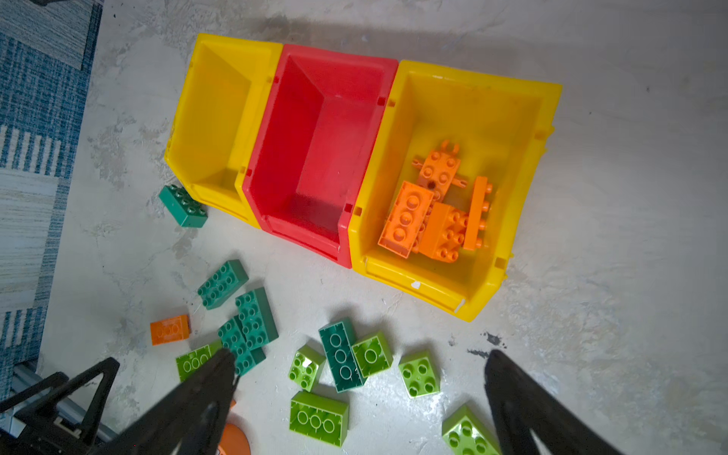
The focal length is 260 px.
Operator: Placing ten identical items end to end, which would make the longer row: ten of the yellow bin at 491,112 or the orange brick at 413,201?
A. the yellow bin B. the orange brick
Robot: A. the yellow bin
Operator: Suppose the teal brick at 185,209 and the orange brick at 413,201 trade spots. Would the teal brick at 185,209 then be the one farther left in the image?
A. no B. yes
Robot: A. no
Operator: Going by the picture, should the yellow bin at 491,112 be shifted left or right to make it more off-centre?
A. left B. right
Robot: B. right
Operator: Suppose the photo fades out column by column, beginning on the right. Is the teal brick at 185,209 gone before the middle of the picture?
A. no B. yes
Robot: A. no
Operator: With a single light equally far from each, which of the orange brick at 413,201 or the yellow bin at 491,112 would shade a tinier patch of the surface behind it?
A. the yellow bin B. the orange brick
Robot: B. the orange brick
